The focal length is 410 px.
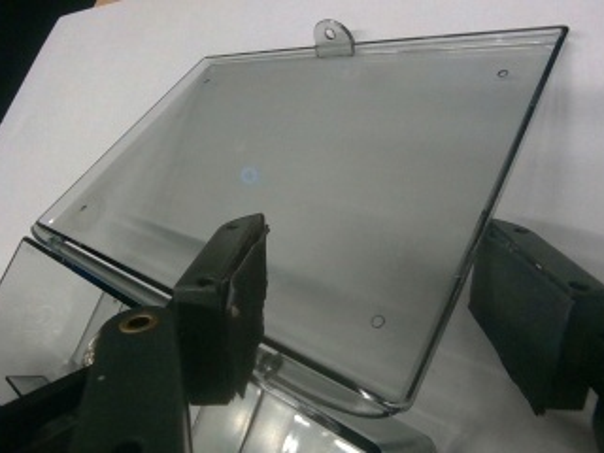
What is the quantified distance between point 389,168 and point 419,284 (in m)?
0.047

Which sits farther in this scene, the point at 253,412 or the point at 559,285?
the point at 253,412

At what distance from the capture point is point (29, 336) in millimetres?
193

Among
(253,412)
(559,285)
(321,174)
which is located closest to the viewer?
(559,285)

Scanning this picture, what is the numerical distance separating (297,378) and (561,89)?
115 mm

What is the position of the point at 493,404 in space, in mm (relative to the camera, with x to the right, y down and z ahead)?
(49, 46, 101)

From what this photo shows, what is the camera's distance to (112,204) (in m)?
0.241

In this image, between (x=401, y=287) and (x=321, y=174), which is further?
(x=321, y=174)

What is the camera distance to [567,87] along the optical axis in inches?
4.64

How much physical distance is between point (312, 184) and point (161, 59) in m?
0.175

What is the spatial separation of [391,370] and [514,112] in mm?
79

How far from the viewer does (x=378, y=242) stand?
0.406 ft

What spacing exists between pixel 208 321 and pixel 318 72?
0.474 ft

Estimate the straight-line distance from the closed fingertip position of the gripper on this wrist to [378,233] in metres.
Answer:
0.017

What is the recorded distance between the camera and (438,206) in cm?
11.5

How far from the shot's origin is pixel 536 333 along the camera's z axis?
0.070 m

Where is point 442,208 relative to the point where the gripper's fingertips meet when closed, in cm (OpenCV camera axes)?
(2.3, -1.2, 0.2)

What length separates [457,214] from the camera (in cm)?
10.9

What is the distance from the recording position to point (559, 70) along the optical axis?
121 millimetres

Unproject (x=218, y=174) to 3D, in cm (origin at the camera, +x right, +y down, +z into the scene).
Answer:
(-3.9, -2.4, 19.6)

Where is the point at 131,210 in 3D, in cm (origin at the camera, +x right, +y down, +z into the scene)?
(-9.2, -0.9, 22.8)

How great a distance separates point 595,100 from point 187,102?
197mm

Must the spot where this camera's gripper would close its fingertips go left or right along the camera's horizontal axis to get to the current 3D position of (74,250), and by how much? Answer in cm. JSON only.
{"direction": "left", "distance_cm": 9.6}

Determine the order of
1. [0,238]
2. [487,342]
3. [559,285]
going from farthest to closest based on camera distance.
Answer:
[0,238] > [487,342] > [559,285]

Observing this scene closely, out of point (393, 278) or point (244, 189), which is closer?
point (393, 278)

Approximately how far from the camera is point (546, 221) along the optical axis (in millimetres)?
109

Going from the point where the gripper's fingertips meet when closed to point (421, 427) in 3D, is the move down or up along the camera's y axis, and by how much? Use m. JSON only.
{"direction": "down", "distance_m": 0.048}
